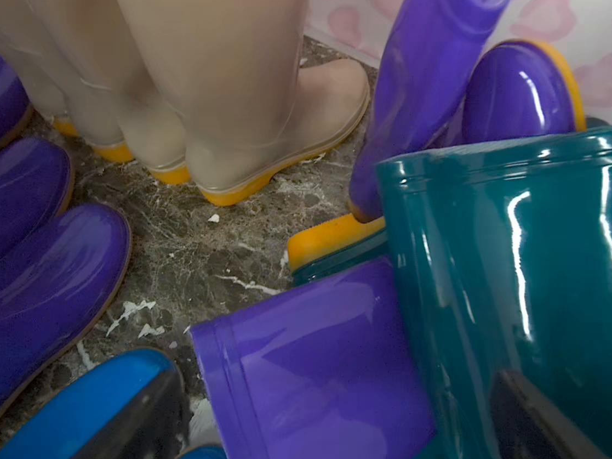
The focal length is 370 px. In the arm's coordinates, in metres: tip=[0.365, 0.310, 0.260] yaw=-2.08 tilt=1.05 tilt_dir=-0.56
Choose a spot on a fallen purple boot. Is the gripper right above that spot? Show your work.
Fallen purple boot: pixel (314, 384)
Where the gripper would land: (317, 416)
Gap right in the image ≈ -0.003 m
Gap up in the image ≈ 0.013 m
Image right, in the arm's axes = (cos(yaw), sin(yaw)) = (cos(-2.08), sin(-2.08)) = (-0.487, -0.873)
Image up, in the arm's axes = (-sin(yaw), cos(yaw)) = (0.873, -0.487)
Move = gap right × image right + gap up × image up = -0.003 × (-0.487, -0.873) + 0.013 × (0.873, -0.487) = (0.013, -0.004) m
Goal = tip + move = (0.365, 0.310) + (0.013, -0.004) = (0.378, 0.306) m
Distance to move = √(0.013² + (-0.004)²) = 0.014 m
Lined up (within 0.02 m)? 0.014 < 0.02, so yes
